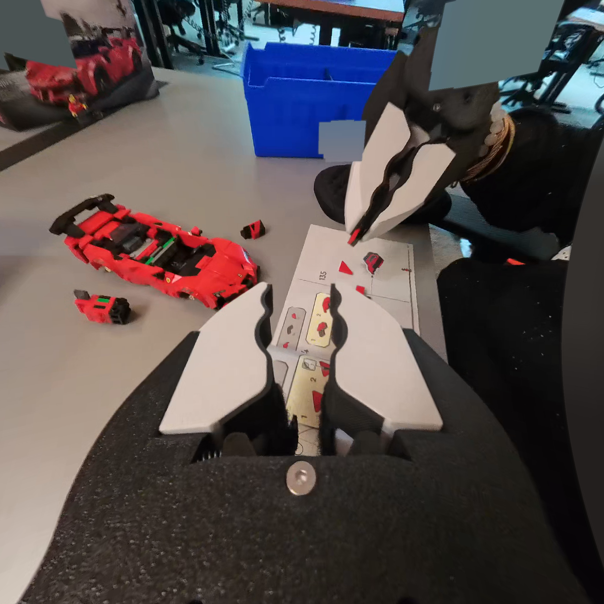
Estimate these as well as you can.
Judging by eye, point (126, 31) is 44.6 cm from the camera.
The camera is separated from point (274, 158) by 41.1 cm.
Point (274, 158) and point (240, 204) sit about 13.7 cm from each other.
Of point (240, 204) and point (130, 350), the camera is farther from point (240, 204).
Between point (343, 267) and point (249, 65), the nearer to the camera turns out to be point (343, 267).
